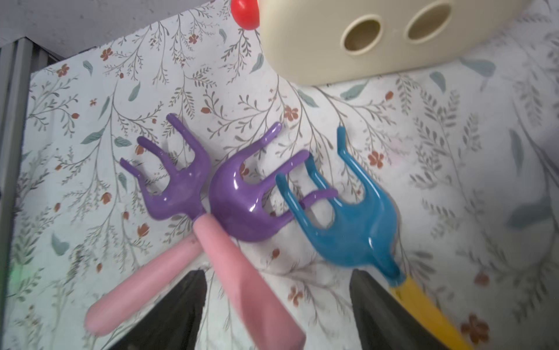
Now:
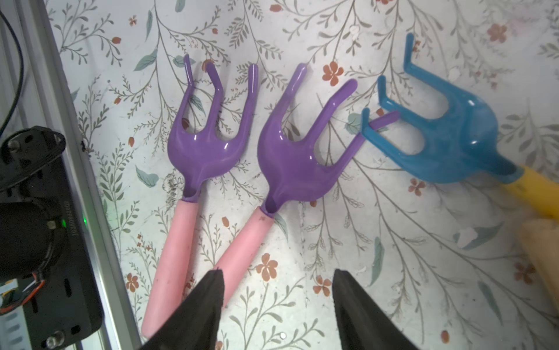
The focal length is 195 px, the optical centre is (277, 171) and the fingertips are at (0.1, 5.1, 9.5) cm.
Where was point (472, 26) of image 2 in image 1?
[356, 150]
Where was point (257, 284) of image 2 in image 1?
out of view
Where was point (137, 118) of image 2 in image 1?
[69, 186]
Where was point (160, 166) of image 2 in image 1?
[74, 235]
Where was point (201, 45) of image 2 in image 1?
[140, 131]
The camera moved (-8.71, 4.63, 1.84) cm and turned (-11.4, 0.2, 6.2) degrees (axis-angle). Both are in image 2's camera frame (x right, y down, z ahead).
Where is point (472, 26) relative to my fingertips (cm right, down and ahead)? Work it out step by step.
In image 1: (356, 150)
Lens distortion: small
Corrected for the turn = (356, 150) rotated by (11.4, -0.2, -6.2) degrees = (354, 101)
Shift in x = 354 - 472 = -118 px
Pixels from centre = 354 - 277 = 77 px
Depth = (focal length * move right - pixels from centre * move ahead) / shift = (195 * (-8.71) - 77 * 1.84) / (-118) = (-1698.45 - 141.68) / (-118) = -1840.13 / (-118) = 15.6 cm
Right of the camera ~ 15.7 cm
Down from the camera ~ -10.9 cm
Offset = (right, down, depth) - fingertips = (15.7, -10.9, 15.6) - (0.1, 5.1, 9.5) = (15.6, -16.0, 6.1) cm
Between the fingers? no
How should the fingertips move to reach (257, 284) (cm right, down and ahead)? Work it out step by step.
In image 1: out of view, so can't triangulate
Depth by eye ~ 16.5 cm
Right of the camera ~ -1.7 cm
Down from the camera ~ 8.9 cm
Offset = (right, down, depth) - fingertips = (-1.7, 8.9, 16.5) - (0.1, 5.1, 9.5) = (-1.8, 3.8, 7.0) cm
Between the fingers? no
